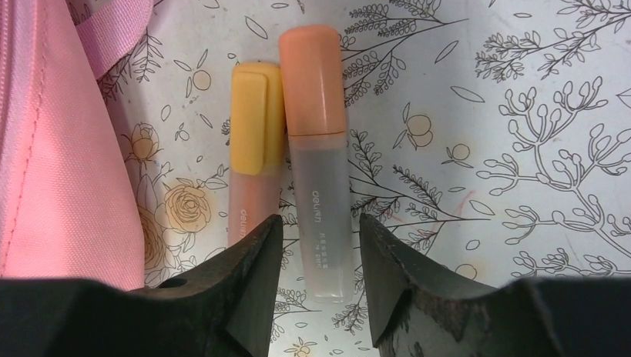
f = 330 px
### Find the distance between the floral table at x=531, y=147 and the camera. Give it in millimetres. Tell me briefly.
Depth: 129mm.

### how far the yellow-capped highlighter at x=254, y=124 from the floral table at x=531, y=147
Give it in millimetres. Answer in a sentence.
I'd say 110mm.

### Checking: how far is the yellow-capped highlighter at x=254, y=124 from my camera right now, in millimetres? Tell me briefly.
Maybe 135mm.

